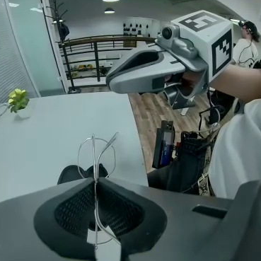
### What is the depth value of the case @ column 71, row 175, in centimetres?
roughly 25.4 centimetres

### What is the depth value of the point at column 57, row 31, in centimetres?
roughly 108.3 centimetres

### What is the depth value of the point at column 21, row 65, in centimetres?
roughly 59.4 centimetres

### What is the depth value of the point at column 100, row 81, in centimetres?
roughly 217.3 centimetres

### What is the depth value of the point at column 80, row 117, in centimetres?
roughly 43.6 centimetres

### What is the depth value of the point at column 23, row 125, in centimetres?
roughly 34.3 centimetres

